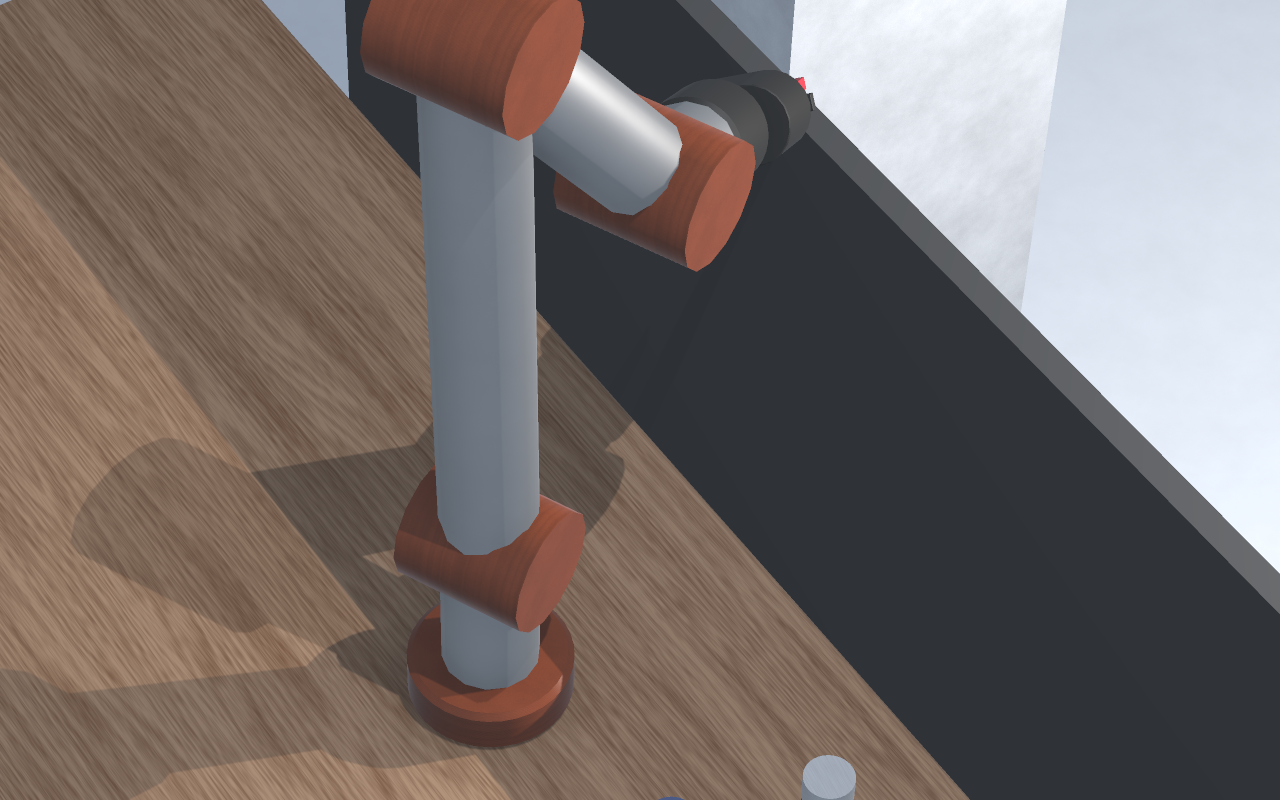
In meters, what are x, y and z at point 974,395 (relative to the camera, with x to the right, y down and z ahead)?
(0.216, -0.003, 2.515)

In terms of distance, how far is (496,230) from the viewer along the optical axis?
212.8 centimetres

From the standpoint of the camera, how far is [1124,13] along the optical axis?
4157 millimetres

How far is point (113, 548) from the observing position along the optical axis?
2567 millimetres

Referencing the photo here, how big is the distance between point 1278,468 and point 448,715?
1.494 metres

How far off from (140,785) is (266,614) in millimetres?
154

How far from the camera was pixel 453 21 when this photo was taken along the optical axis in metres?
2.014

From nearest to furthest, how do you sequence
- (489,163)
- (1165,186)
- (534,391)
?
(489,163) < (534,391) < (1165,186)

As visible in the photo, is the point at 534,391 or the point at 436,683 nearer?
the point at 534,391

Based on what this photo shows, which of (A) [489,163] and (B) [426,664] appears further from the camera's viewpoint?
(B) [426,664]

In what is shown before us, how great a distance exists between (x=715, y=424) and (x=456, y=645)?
0.496 meters

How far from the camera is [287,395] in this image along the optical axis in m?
2.659

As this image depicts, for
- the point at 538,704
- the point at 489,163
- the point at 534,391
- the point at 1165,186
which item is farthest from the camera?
the point at 1165,186

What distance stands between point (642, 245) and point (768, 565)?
0.701 metres

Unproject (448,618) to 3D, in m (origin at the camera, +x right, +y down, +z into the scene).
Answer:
(-0.119, 0.136, 2.422)

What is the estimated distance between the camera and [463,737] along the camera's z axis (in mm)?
2461

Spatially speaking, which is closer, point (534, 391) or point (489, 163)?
point (489, 163)

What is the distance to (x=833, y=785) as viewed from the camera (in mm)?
2174

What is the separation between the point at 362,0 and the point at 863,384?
0.677 m

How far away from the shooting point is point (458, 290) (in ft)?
7.110

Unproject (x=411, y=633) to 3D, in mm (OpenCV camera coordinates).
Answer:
(-146, 150, 2488)

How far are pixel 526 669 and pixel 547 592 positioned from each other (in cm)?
8.6

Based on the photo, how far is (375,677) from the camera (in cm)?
250.3
